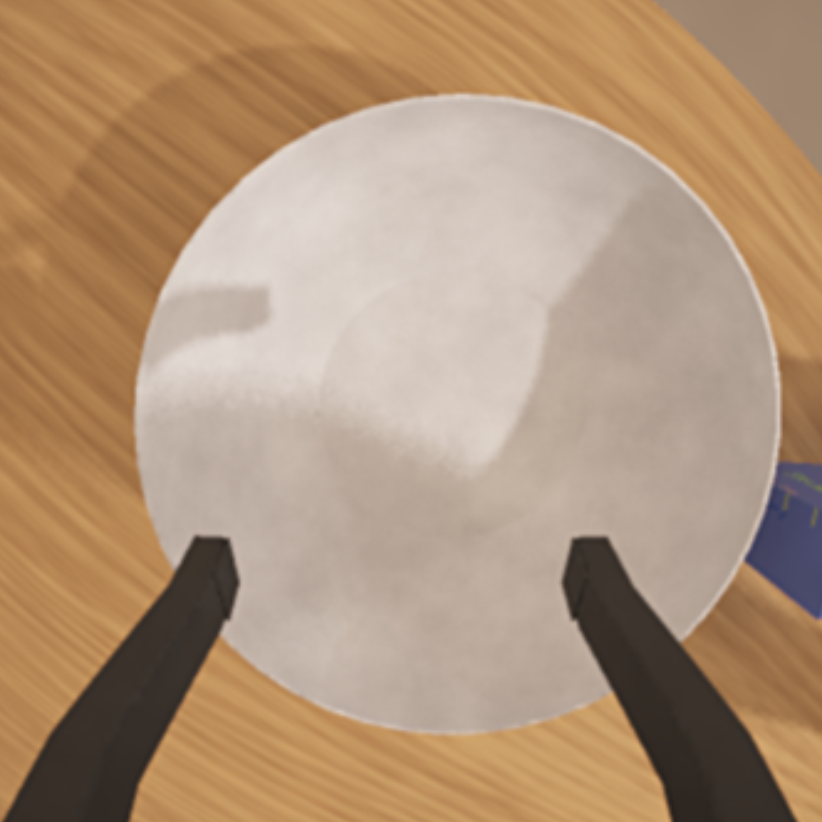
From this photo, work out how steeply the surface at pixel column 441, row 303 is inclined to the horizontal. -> 0 degrees
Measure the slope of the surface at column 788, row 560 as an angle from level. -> 90 degrees
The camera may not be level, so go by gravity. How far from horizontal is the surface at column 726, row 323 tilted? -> 76 degrees
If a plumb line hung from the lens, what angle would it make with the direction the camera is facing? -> 9 degrees
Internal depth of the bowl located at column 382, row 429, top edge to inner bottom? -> 8 centimeters
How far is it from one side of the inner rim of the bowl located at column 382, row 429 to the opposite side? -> 23 centimeters
